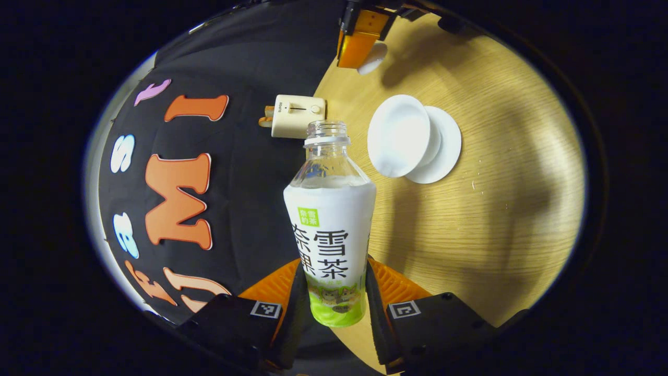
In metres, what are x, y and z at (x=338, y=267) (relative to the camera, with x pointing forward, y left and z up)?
(0.094, -0.003, -0.054)

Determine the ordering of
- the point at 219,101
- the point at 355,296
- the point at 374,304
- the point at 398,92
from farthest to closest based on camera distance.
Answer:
1. the point at 219,101
2. the point at 398,92
3. the point at 355,296
4. the point at 374,304

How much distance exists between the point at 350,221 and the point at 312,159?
0.048 m

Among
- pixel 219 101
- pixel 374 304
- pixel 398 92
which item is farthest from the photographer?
pixel 219 101

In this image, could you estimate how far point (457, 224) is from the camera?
0.457 feet

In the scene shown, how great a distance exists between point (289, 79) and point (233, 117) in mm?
298

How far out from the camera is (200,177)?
0.476m

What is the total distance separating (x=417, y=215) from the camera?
198mm

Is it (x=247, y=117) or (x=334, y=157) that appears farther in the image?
(x=247, y=117)

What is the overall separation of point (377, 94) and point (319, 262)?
11.85 inches

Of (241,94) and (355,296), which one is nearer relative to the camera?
(355,296)

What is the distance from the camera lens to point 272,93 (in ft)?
1.755

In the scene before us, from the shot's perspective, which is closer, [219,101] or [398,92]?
[398,92]

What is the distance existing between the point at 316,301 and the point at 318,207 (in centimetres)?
10.0

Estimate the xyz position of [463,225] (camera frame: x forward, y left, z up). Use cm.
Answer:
(13.2, -13.6, -4.1)

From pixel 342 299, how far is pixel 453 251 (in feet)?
0.438

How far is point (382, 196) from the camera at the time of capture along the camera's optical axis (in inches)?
10.52

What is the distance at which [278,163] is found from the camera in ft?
1.997

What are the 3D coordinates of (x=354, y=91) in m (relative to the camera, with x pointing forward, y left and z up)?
(0.328, -0.049, 0.268)

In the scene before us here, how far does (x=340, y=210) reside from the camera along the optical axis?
0.276 feet

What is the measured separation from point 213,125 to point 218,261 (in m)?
0.588

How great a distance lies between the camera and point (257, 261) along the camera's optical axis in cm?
53.9

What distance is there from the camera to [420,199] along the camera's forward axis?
7.65 inches
